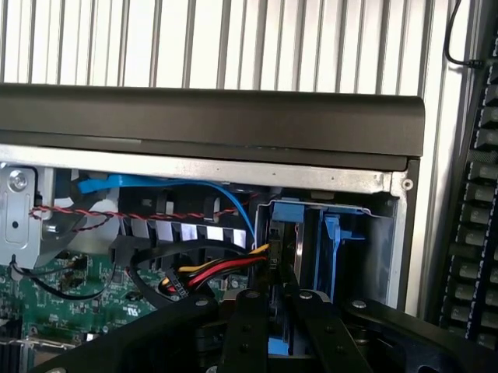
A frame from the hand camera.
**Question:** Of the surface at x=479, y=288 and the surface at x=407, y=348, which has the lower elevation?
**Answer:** It's the surface at x=479, y=288.

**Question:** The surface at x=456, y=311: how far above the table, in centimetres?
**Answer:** It's 3.7 cm up.

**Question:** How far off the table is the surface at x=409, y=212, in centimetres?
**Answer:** It's 17.3 cm up.

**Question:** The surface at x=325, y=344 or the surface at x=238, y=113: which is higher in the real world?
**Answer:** It's the surface at x=325, y=344.

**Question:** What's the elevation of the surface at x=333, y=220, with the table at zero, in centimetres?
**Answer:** Its height is 14.5 cm.

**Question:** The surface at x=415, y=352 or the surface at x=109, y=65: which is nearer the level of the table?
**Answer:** It's the surface at x=109, y=65.

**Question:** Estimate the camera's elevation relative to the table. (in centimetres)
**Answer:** The camera is at 32.5 cm.

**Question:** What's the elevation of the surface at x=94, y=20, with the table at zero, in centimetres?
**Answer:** It's 0.0 cm up.

